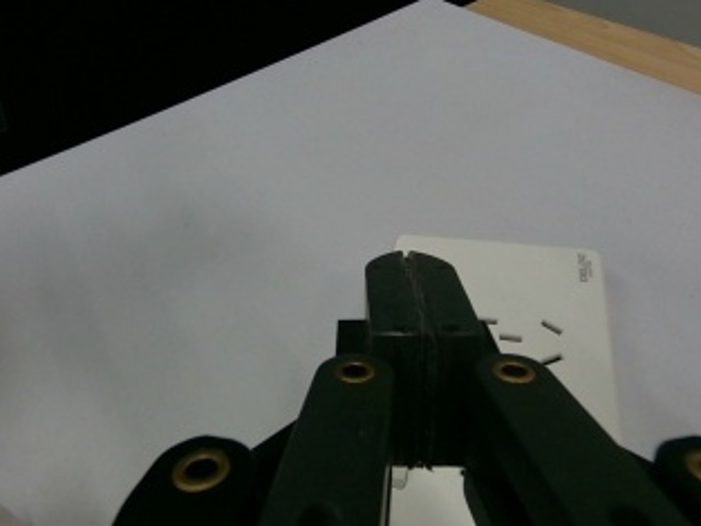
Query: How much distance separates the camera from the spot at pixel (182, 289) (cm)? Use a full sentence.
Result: Relative to the camera, the spot at pixel (182, 289) sits at a depth of 24.9cm.
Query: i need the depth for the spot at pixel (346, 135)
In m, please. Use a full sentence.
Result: The z-distance from the camera to the spot at pixel (346, 135) is 0.319m.
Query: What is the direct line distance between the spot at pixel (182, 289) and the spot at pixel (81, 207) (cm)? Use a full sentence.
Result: A straight line from the spot at pixel (182, 289) to the spot at pixel (81, 207) would be 11.4cm long.
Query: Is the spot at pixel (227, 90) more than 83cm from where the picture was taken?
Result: no
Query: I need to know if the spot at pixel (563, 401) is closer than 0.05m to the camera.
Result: no
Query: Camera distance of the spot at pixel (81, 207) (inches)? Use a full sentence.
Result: Along the camera's viewing axis, the spot at pixel (81, 207) is 12.2in out.
